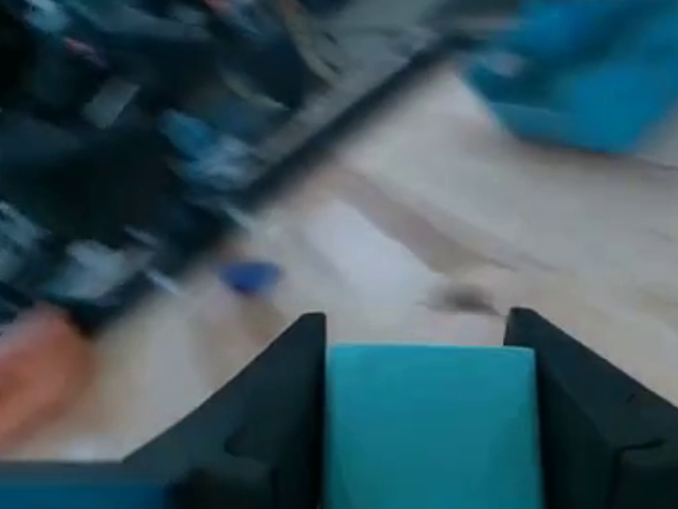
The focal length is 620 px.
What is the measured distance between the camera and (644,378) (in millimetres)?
262

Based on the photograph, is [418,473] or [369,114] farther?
[369,114]

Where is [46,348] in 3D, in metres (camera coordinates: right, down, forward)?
(-0.283, 0.091, 0.592)

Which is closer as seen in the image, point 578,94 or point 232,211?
point 578,94

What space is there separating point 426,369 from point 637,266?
0.884 feet

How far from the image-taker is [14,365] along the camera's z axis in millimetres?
652

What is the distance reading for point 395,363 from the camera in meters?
0.08

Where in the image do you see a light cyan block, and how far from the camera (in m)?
(430, 449), 0.079 m

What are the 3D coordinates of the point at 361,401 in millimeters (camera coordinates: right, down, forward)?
(3, 19, 82)

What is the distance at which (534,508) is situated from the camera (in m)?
0.08

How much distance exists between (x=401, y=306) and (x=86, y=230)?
0.674 ft

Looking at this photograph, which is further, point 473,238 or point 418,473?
point 473,238

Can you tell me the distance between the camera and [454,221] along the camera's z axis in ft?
1.46

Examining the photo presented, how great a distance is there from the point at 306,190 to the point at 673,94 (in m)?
0.37

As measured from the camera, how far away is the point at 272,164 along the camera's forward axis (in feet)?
2.36

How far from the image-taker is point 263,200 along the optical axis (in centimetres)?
70.6

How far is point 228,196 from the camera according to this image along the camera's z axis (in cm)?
69.8
